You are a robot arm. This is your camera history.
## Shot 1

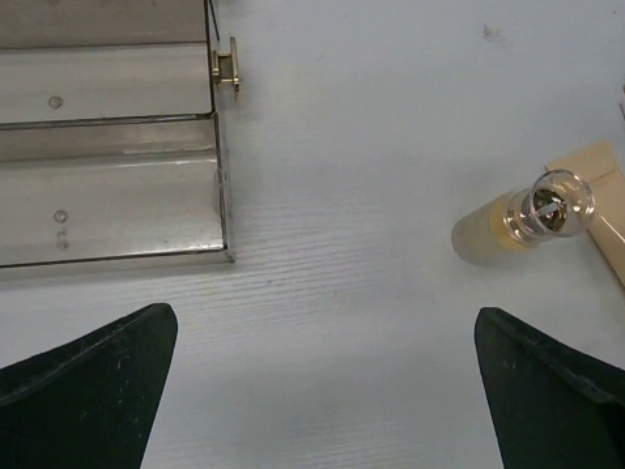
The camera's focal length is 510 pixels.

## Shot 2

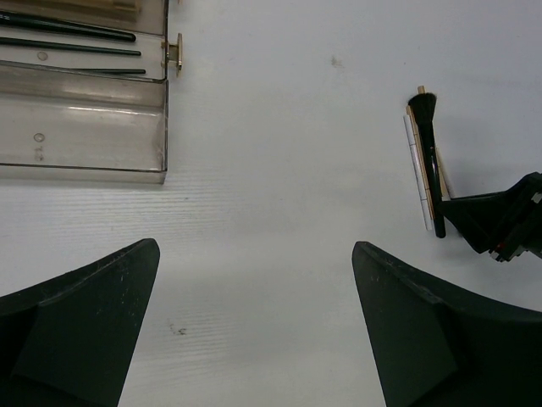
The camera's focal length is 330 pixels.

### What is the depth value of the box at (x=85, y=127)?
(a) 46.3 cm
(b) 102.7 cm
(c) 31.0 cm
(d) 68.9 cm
c

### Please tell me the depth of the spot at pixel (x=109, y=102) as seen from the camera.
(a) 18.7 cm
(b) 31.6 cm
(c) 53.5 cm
b

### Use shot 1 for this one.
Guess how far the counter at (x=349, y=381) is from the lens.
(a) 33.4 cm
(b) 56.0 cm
a

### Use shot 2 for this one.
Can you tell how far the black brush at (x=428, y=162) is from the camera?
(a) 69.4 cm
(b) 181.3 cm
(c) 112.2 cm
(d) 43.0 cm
d

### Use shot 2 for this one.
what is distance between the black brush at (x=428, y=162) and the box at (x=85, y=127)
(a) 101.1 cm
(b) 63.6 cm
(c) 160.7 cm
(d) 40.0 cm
d

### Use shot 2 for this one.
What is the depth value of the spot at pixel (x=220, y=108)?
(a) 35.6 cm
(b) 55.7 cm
a

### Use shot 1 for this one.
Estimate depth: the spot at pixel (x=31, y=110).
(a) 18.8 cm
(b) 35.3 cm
b

